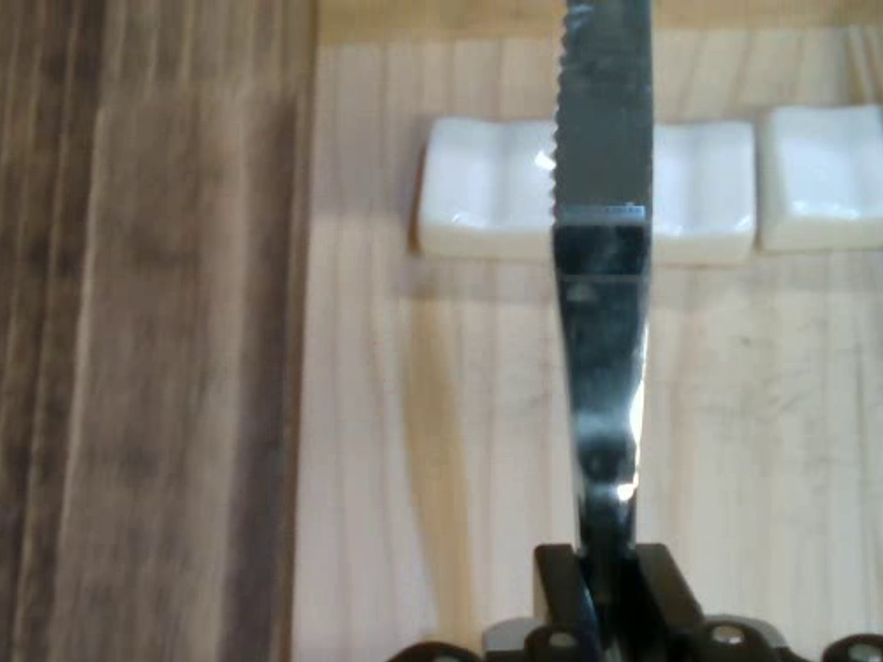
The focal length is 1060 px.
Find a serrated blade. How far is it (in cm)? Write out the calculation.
Location: (605, 115)
Opposite edges: (560, 297), (646, 300)
Size in the image = √((646 - 560)² + (300 - 297)²) = 86 px
Real size ≈ 1.2 cm
Depth = focal length · real size / size in the image = 1060 · 1.2 / 86 = 14.8 cm
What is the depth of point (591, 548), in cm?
17.2
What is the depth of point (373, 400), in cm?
34.3
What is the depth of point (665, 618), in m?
0.147
